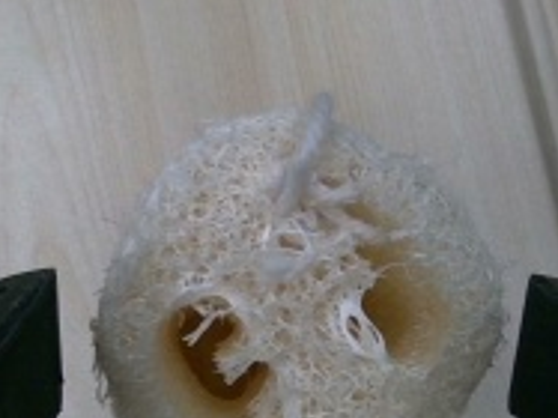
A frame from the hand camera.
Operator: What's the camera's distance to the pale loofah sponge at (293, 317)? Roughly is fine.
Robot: 10 cm
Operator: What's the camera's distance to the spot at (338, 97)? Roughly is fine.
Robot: 19 cm
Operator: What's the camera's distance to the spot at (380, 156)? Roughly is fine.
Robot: 10 cm
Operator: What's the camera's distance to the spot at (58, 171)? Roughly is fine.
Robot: 18 cm
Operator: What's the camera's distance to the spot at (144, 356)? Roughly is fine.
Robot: 10 cm
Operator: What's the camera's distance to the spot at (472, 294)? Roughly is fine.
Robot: 10 cm
